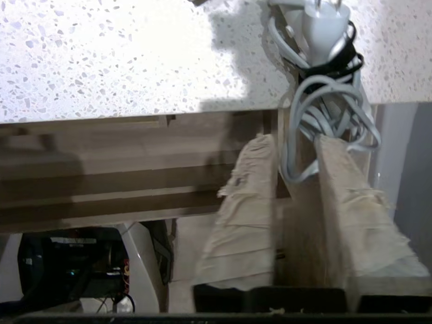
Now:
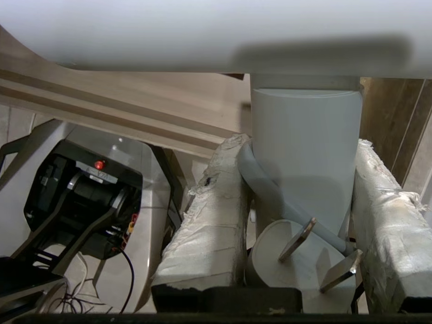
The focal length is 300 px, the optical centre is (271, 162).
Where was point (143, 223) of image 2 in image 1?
[136, 267]
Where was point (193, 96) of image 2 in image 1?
[133, 148]
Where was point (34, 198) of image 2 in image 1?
[26, 277]
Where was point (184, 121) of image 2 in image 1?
[134, 175]
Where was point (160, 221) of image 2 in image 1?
[152, 259]
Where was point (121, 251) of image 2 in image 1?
[126, 293]
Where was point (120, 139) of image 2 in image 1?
hidden
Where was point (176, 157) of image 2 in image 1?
hidden
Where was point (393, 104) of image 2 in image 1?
hidden
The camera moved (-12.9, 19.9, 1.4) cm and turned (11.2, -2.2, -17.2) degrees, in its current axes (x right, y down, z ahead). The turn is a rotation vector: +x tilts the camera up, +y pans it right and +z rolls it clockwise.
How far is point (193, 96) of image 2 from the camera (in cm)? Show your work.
In image 1: (133, 148)
Lens distortion: small
With the camera's turn undone = (133, 148) rotated by (-11.2, 2.2, 17.2) degrees = (148, 168)
Shift in y = 168 - 96 = 72 px
Pixels from centre = 168 - 162 = 6 px
Depth = (focal length * move down - pixels from centre * move ahead) / shift = (300 * 19.9 - 6 * 1.4) / 72 = (5970 - 8.4) / 72 = 5961.6 / 72 = 82.8 cm
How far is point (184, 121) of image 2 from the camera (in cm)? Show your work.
In image 1: (134, 175)
Lens distortion: small
With the camera's turn undone = (134, 175) rotated by (-11.2, 2.2, 17.2) degrees = (139, 193)
Shift in y = 193 - 121 = 72 px
Pixels from centre = 193 - 162 = 31 px
Depth = (focal length * move down - pixels from centre * move ahead) / shift = (300 * 19.9 - 31 * 1.4) / 72 = (5970 - 43.4) / 72 = 5926.6 / 72 = 82.3 cm
